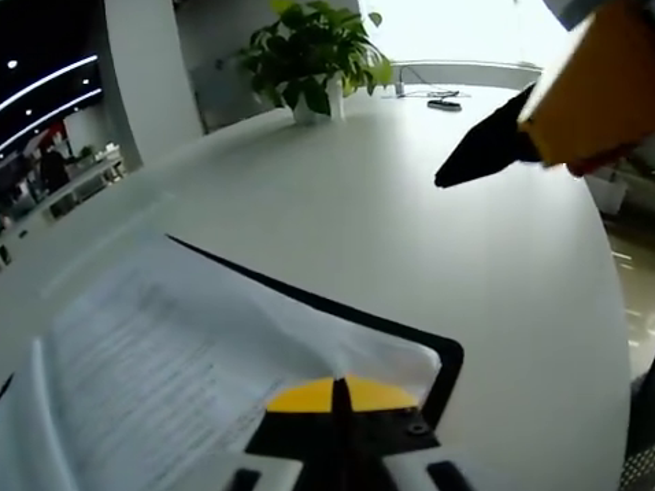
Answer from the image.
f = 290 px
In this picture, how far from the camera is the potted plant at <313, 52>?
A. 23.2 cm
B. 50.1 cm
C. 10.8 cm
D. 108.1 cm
B.

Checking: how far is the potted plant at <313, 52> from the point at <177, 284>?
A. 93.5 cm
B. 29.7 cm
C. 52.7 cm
C.

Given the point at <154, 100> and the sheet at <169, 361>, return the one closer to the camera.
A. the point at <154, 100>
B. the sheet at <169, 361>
B.

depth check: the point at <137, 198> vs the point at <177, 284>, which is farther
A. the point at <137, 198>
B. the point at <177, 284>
A.

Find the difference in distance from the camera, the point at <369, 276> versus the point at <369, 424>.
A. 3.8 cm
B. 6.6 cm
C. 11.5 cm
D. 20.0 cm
C.

